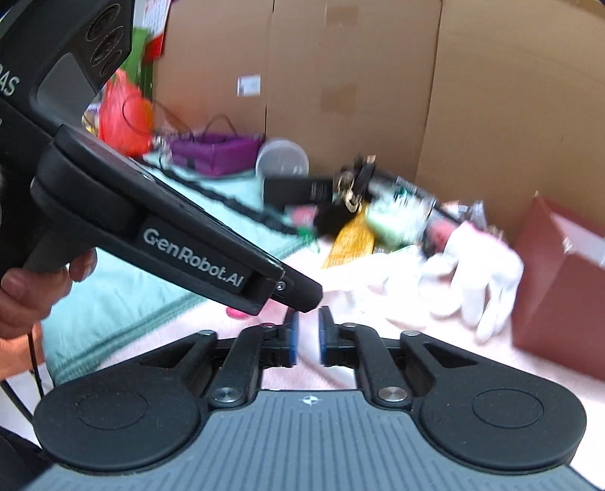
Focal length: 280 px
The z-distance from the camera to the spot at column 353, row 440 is 1.7 inches.
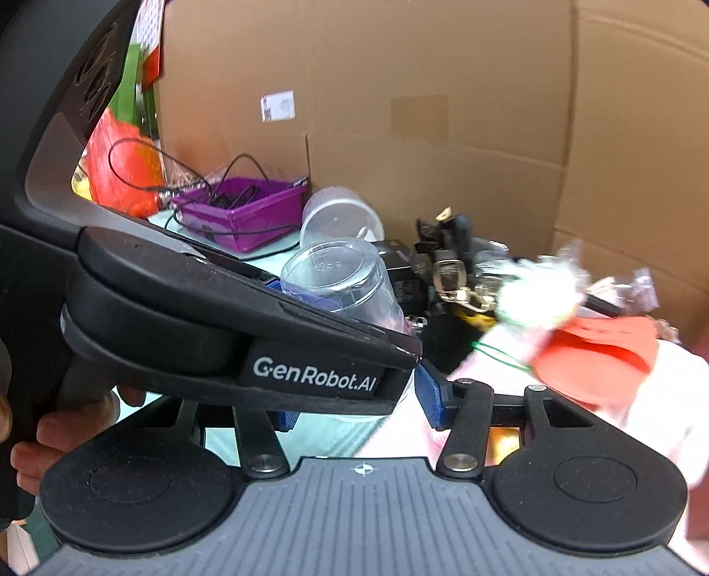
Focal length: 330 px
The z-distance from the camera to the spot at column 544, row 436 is 2.4 inches.
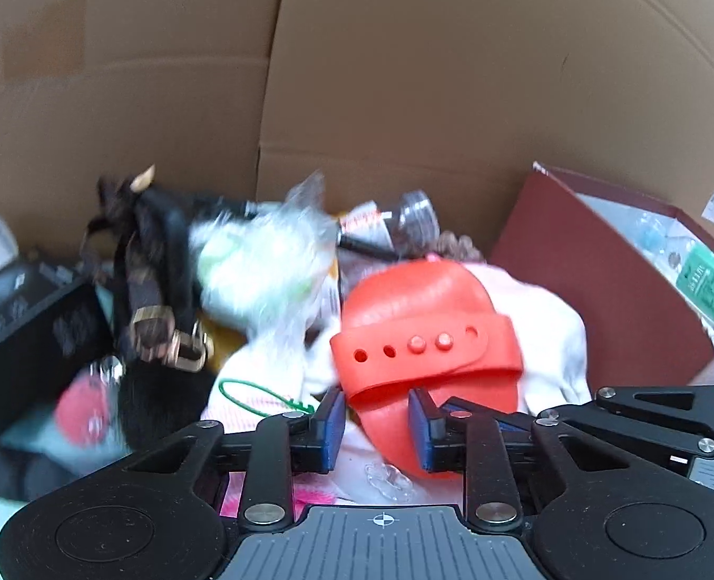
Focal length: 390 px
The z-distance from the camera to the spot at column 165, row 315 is 5.3 inches.
